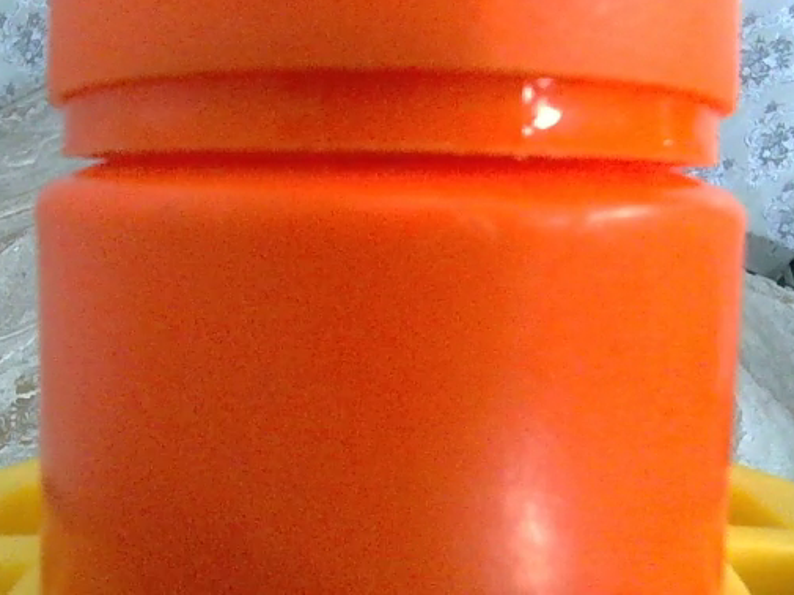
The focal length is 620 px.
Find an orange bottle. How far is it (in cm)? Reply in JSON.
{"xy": [392, 279], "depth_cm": 4.3}
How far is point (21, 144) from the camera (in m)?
0.49
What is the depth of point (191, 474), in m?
0.05
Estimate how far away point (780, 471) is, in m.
0.41
